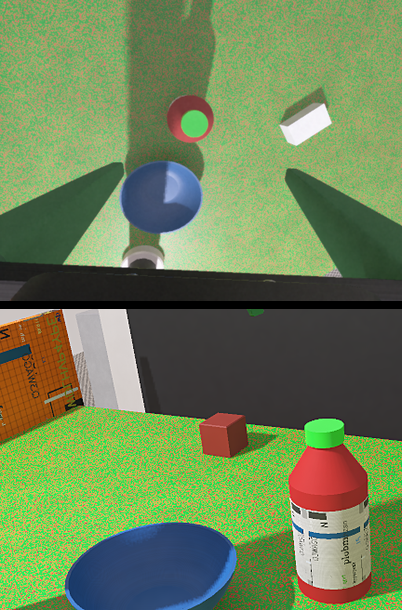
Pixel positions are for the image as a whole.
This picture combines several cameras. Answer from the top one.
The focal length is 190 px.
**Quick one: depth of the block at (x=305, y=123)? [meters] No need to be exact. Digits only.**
0.37

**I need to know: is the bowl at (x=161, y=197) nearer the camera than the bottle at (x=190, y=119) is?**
no

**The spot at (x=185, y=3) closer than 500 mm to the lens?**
yes

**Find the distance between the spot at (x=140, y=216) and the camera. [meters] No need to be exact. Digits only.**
0.37

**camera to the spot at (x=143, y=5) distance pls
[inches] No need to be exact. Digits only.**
12

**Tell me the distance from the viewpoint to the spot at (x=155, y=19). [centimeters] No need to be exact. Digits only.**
31

